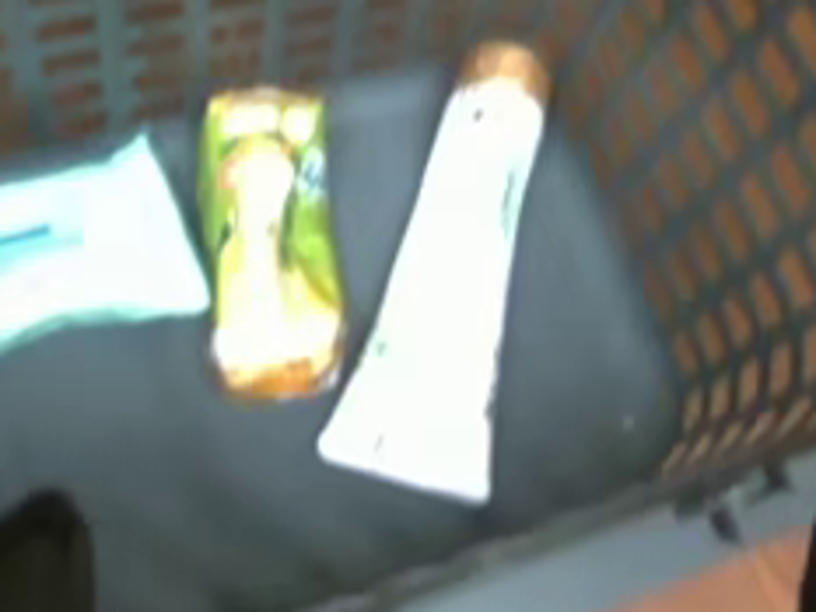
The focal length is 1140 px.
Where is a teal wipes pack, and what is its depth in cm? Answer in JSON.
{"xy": [43, 253], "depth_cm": 48.4}
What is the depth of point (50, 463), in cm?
47.2
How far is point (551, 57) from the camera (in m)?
0.578
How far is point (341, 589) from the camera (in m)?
0.473
